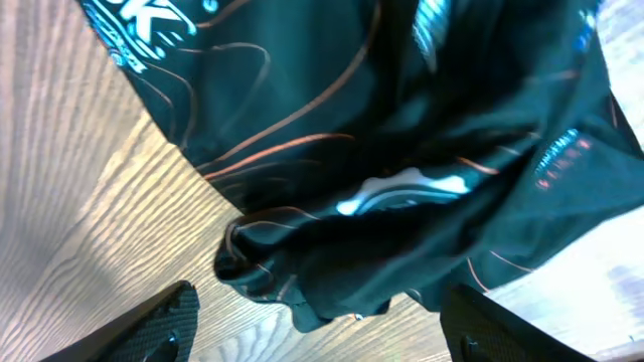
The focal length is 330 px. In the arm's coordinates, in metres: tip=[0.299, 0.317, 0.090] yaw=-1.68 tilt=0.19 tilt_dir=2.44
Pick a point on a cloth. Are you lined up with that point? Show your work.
Cloth: at (404, 129)
Where the gripper would land: (336, 166)
Gap right in the picture ≈ 0.029 m
Gap up in the picture ≈ 0.021 m
Picture right, in the arm's axes = (cos(yaw), sin(yaw)) = (cos(-1.68), sin(-1.68)) = (-0.109, -0.994)
Picture up, in the arm's axes = (-sin(yaw), cos(yaw)) = (0.994, -0.109)
Move = gap right · picture right + gap up · picture up = 0.029 · (-0.109, -0.994) + 0.021 · (0.994, -0.109) = (0.018, -0.031) m
Target = tip + move = (0.299, 0.317) + (0.018, -0.031) = (0.317, 0.286) m
Length of the move = √(0.018² + (-0.031)²) = 0.036 m
Lined up (within 0.02 m)? 0.036 ≥ 0.02, so no
